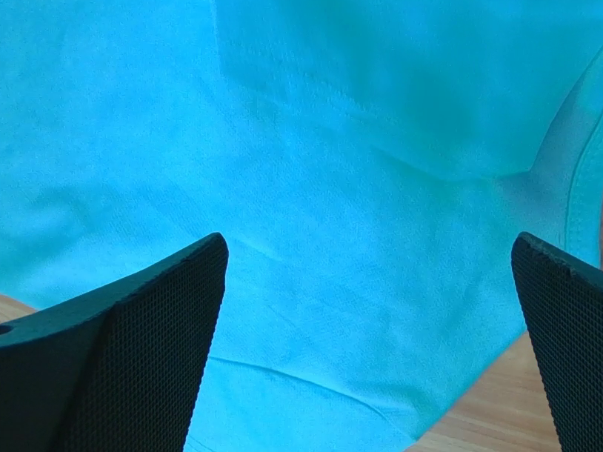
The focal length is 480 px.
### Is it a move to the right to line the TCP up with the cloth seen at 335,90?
Nope

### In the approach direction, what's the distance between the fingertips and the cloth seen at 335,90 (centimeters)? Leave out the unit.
9

